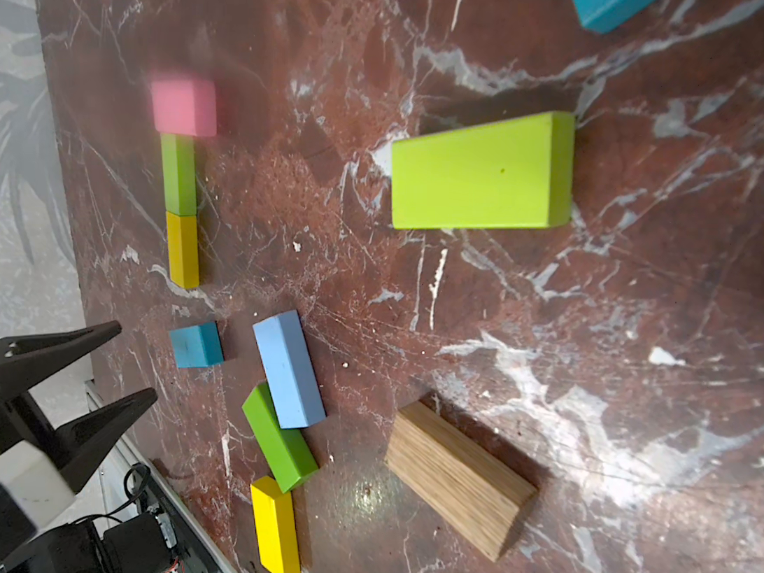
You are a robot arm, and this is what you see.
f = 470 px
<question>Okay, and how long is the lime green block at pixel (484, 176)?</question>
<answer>Measured along its longest side, the lime green block at pixel (484, 176) is about 61 mm.</answer>
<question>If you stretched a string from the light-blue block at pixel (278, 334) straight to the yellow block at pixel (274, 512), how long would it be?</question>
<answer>The distance of the light-blue block at pixel (278, 334) from the yellow block at pixel (274, 512) is about 121 mm.</answer>
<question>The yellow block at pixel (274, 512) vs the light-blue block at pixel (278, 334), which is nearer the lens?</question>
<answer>In the depth comparison of the yellow block at pixel (274, 512) and the light-blue block at pixel (278, 334), the closer one is the light-blue block.</answer>
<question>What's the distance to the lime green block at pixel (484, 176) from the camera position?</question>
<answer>In this image, the depth of the lime green block at pixel (484, 176) is roughly 151 mm.</answer>
